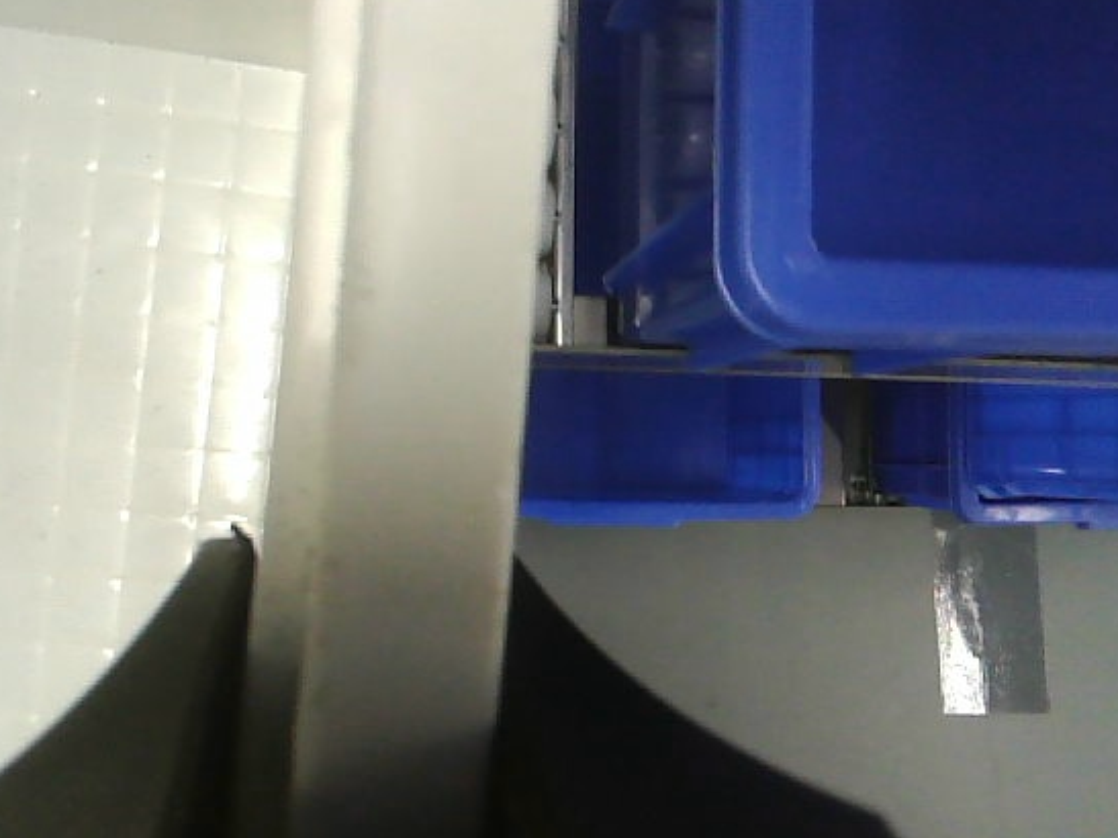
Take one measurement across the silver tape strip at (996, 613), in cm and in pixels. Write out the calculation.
Actual size ≈ 12.2 cm
Edge pixels: (936, 619), (1042, 610)
Size in the image = sqrt((1042 - 936)^2 + (619 - 610)^2) = 106 px
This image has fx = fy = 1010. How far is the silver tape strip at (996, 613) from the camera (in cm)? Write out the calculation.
Depth = focal length * actual size / size in the image = 1010 * 12.2 / 106 = 116.2 cm
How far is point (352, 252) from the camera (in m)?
0.08
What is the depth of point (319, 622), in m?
0.08
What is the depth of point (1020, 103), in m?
0.41
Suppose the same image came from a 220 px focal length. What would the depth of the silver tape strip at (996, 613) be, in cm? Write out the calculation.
Depth = focal length * actual size / size in the image = 220 * 12.2 / 106 = 25.3 cm
